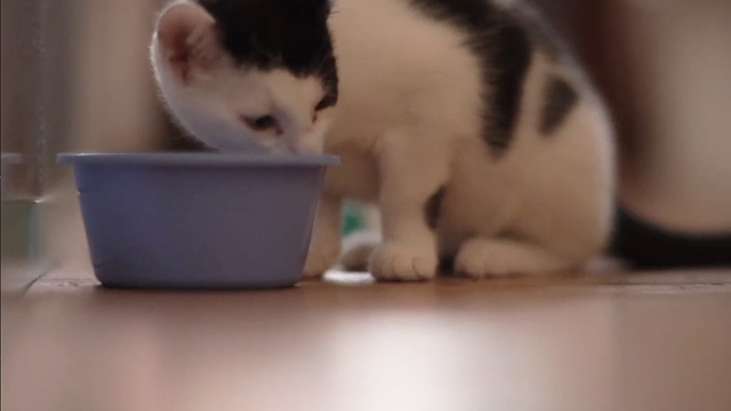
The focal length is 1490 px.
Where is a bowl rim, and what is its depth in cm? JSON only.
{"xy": [200, 159], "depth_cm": 67.6}
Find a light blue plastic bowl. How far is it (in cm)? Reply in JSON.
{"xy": [198, 217], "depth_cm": 68.5}
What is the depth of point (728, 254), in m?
0.93
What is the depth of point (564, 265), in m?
0.86
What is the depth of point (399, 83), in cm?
79.0
